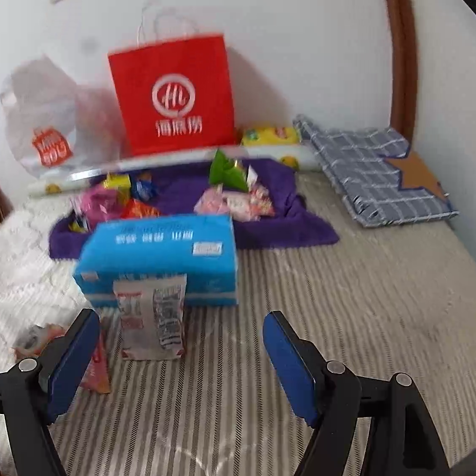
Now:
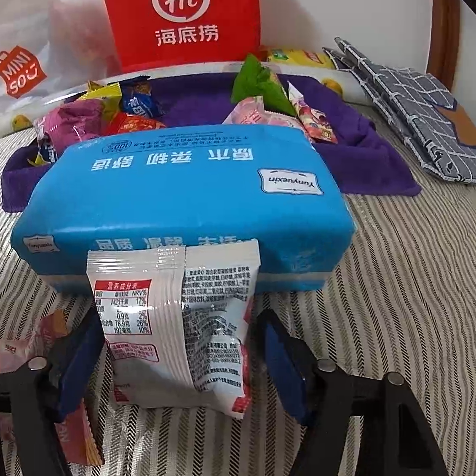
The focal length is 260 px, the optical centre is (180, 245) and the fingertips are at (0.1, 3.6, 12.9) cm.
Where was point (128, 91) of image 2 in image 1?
[135, 179]
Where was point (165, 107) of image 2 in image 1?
[162, 189]
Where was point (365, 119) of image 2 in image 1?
[294, 194]
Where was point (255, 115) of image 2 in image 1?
[212, 203]
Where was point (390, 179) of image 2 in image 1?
[307, 236]
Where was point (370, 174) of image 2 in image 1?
[292, 234]
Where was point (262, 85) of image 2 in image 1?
[227, 171]
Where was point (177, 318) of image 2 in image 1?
[151, 307]
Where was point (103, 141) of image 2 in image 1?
[121, 225]
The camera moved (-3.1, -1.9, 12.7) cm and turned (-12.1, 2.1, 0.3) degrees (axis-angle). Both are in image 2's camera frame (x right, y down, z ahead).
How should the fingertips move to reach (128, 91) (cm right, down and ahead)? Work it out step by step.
Same point in image 1: (135, 179)
Lens distortion: too large to triangulate
Depth by eye ≈ 25.8 cm
Right of the camera ≈ -6.0 cm
Down from the camera ≈ -17.8 cm
Offset = (right, down, depth) − fingertips = (-6.0, -17.8, 25.8) − (0.1, 3.6, 12.9) = (-6.1, -21.4, 12.9) cm
Between the fingers? no
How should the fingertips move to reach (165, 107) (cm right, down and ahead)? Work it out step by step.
Same point in image 1: (162, 189)
Lens distortion: too large to triangulate
Depth by eye ≈ 29.5 cm
Right of the camera ≈ -1.9 cm
Down from the camera ≈ -17.4 cm
Offset = (right, down, depth) − fingertips = (-1.9, -17.4, 29.5) − (0.1, 3.6, 12.9) = (-2.0, -21.0, 16.6) cm
Between the fingers? no
